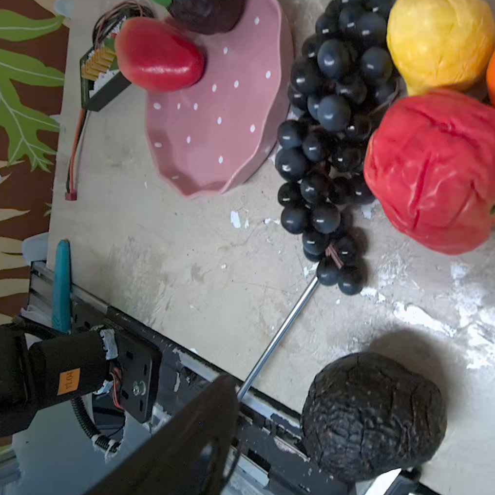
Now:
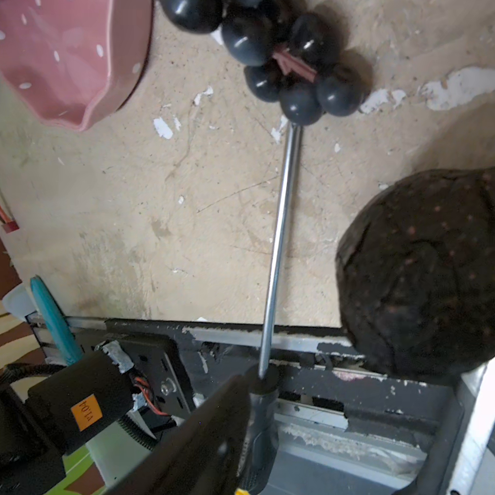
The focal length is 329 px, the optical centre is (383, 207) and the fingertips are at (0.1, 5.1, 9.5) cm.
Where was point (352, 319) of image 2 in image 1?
[309, 427]
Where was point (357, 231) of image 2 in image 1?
[328, 381]
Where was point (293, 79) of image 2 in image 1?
[329, 260]
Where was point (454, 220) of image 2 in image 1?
[373, 404]
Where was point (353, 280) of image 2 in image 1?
[317, 409]
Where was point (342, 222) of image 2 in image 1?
[322, 345]
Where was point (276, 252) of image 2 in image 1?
[274, 340]
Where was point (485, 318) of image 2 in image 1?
[368, 459]
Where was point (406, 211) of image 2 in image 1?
[355, 386]
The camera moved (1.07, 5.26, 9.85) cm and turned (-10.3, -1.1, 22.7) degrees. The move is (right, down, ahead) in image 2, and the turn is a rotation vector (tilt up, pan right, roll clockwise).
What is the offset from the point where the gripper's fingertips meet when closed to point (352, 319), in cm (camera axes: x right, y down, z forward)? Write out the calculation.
Match in image 1: (309, 427)
Lens distortion: small, but non-square pixels can throw off triangulation
Depth by eye ~ 9.0 cm
Right of the camera ~ -0.8 cm
Down from the camera ~ 2.9 cm
From the fingertips = (right, down, depth) - fingertips = (-0.8, 2.9, 9.0) - (0.1, 5.1, 9.5) = (-0.9, -2.2, -0.5) cm
Would the fingertips close on that exact spot? no
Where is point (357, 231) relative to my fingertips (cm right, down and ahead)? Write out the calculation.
Match in image 1: (328, 381)
Lens distortion: small, but non-square pixels can throw off triangulation
Depth by eye ~ 9.1 cm
Right of the camera = (x - centre x) * depth / focal length = (357 - 383) * 9.1 / 329 = -0.7 cm
Down from the camera = (y - centre y) * depth / focal length = (231 - 207) * 9.1 / 329 = 0.7 cm
From the fingertips = (right, down, depth) - fingertips = (-0.7, 0.7, 9.1) - (0.1, 5.1, 9.5) = (-0.8, -4.4, -0.4) cm
Would the fingertips close on that exact spot? no
